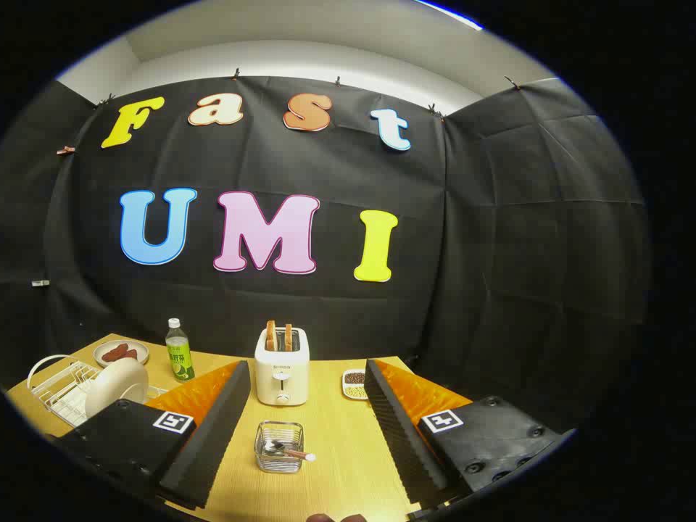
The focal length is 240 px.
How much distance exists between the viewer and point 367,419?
0.429 metres

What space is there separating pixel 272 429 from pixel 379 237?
2.570 ft

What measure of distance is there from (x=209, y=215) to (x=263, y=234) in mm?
207

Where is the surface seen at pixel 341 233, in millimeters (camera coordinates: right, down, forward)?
(-21, -115, 851)

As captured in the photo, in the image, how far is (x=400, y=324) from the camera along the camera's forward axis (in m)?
0.946

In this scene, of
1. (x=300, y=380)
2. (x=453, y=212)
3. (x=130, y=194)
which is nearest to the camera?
(x=300, y=380)

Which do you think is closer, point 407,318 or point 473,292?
point 473,292

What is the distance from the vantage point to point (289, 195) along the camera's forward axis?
78.3 cm

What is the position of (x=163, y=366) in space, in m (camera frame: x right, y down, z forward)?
(-0.538, 0.363, 0.480)

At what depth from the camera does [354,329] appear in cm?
87.8

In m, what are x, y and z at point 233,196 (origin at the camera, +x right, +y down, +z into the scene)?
(-0.383, -0.261, 0.716)

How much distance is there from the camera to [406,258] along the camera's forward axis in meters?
0.940

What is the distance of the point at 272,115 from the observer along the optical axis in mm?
754

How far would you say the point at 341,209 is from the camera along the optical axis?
850 mm

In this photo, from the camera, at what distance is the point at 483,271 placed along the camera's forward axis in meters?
0.820

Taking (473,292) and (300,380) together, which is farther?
(473,292)

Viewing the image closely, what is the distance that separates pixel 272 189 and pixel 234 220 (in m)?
0.179

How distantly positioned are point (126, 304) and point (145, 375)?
60.3cm

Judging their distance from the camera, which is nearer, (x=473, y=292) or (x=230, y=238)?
(x=230, y=238)

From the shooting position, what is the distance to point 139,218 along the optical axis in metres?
0.599

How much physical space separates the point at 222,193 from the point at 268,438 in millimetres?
820

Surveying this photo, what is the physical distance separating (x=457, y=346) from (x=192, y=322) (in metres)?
1.039

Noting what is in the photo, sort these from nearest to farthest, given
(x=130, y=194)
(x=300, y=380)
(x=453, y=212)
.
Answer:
(x=300, y=380) → (x=130, y=194) → (x=453, y=212)
